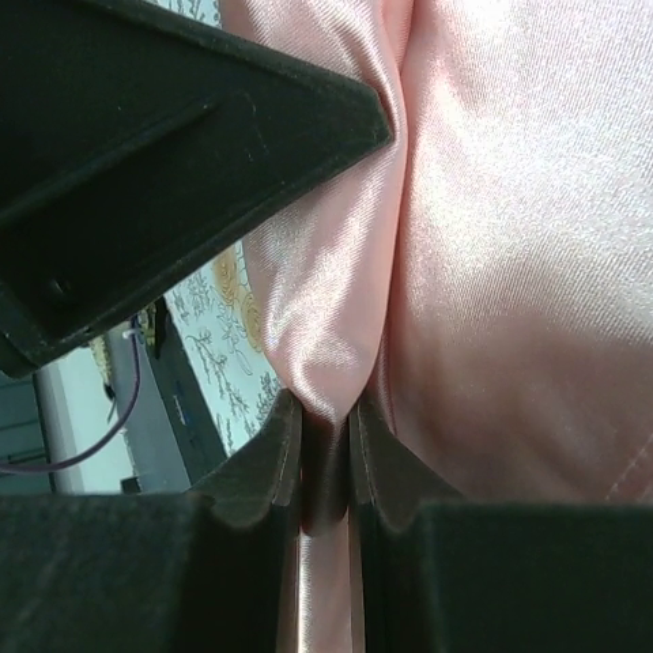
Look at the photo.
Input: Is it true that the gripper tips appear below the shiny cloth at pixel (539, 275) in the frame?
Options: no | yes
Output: yes
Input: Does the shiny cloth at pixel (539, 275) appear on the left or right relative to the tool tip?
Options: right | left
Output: right
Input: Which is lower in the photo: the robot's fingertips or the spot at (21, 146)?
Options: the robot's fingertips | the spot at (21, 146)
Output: the robot's fingertips
